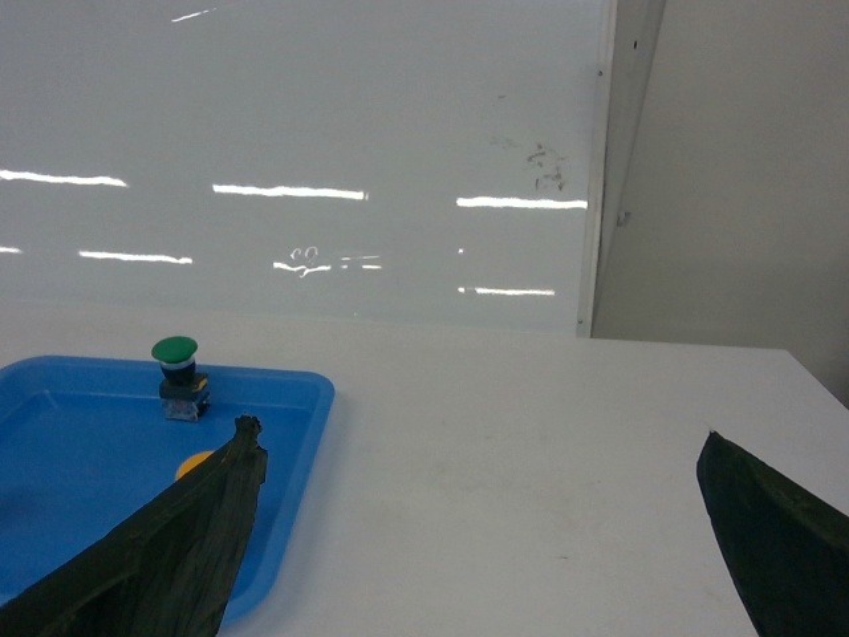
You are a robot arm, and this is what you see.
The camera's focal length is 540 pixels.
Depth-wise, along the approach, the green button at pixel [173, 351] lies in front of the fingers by 0.317 m.
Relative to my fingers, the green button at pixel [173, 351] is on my left.
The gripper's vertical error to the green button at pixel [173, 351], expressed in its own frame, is 0.180 m down.
